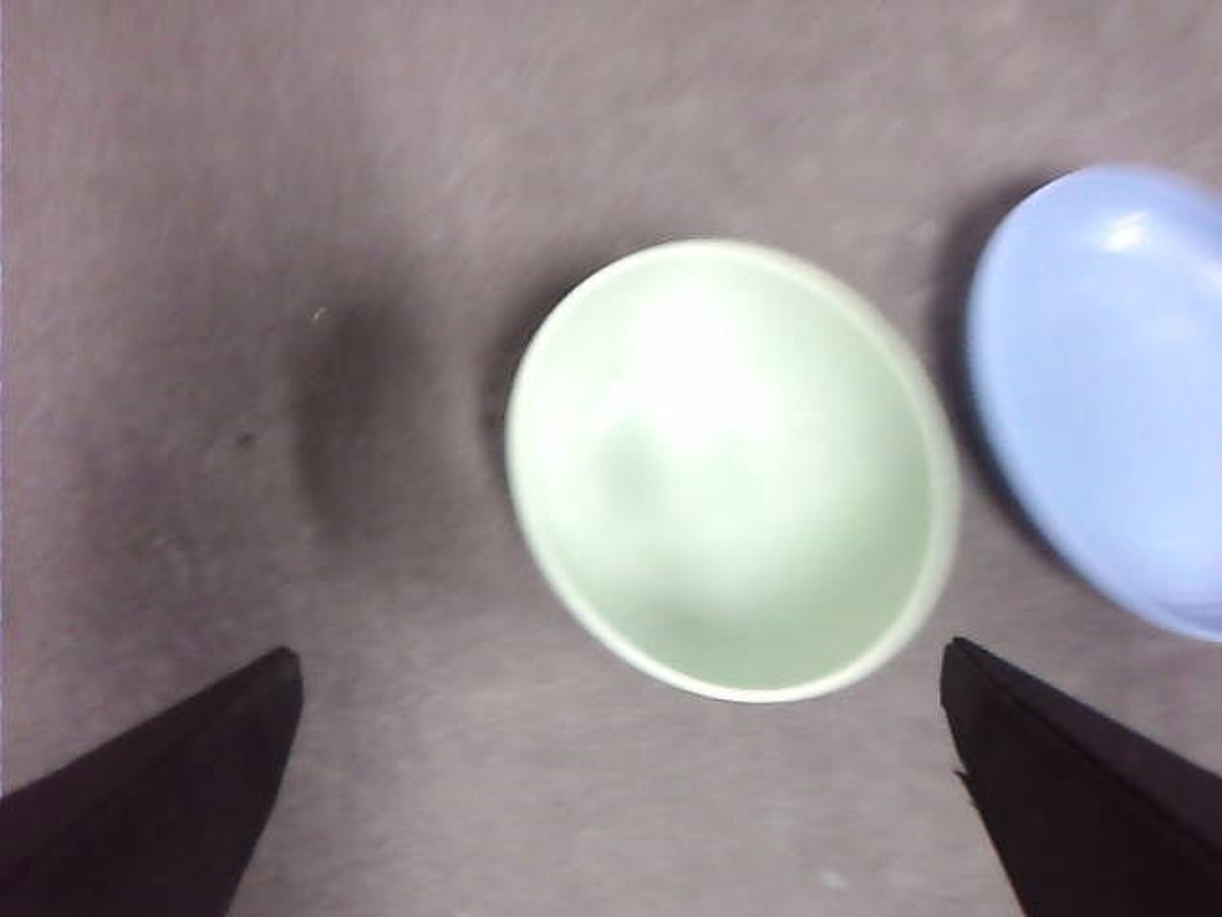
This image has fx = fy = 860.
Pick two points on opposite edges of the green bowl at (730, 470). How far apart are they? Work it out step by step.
Real span ≈ 13.9 cm
Edges: (648, 248), (816, 695)
Apparent span = √((816 - 648)² + (695 - 248)²) = 478 px
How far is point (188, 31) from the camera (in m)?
0.297
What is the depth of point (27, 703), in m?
0.232
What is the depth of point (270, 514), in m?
0.262
